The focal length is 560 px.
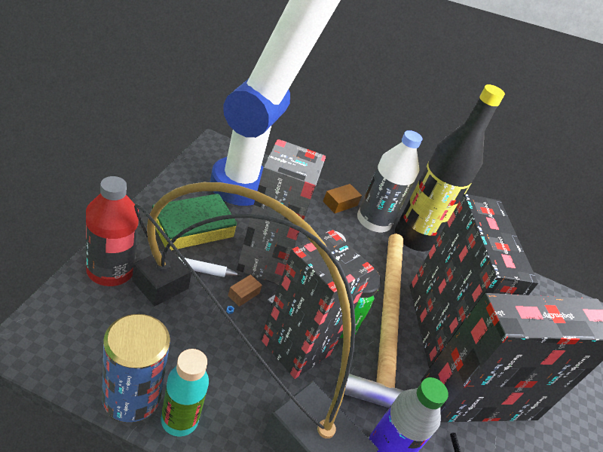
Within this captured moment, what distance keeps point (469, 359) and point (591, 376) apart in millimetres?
324

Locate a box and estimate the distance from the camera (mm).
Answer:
[518,356], 644 mm

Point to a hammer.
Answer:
(387, 337)

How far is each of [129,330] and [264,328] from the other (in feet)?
0.69

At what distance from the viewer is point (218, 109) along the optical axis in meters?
2.25

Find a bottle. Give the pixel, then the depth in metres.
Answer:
(448, 175), 0.872 metres

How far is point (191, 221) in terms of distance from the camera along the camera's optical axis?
84.6 centimetres

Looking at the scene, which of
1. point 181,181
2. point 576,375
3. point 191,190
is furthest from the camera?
point 181,181

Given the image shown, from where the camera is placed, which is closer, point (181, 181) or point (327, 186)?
point (181, 181)

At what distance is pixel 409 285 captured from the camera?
2.982 ft

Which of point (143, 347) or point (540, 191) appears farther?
point (540, 191)

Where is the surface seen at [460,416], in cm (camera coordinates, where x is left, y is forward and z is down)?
(-20.8, 73.7, 25.1)

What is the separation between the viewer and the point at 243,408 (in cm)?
68.4

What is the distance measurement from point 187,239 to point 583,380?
2.094 ft

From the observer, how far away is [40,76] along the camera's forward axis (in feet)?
6.93

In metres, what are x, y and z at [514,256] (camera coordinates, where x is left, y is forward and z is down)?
(-0.267, 0.703, 0.038)

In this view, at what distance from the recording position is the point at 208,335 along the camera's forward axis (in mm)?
746

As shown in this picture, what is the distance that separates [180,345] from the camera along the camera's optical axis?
0.72 meters

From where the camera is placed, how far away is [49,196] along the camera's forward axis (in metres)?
1.69

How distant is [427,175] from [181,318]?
1.455 feet
